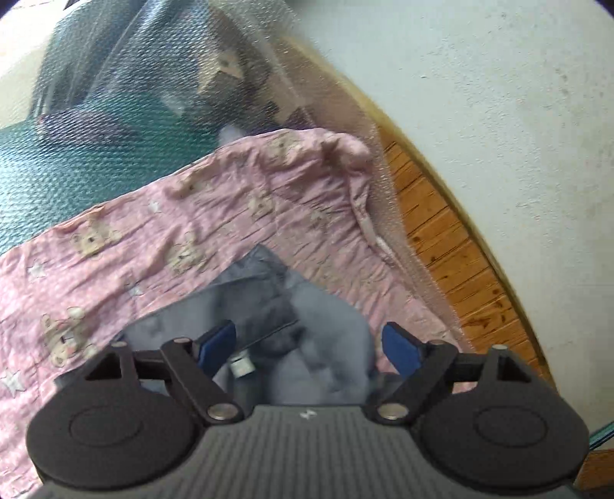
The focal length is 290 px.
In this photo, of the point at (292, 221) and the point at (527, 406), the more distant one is the point at (292, 221).
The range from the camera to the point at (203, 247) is 37.5 centimetres.
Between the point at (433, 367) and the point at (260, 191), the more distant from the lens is the point at (260, 191).
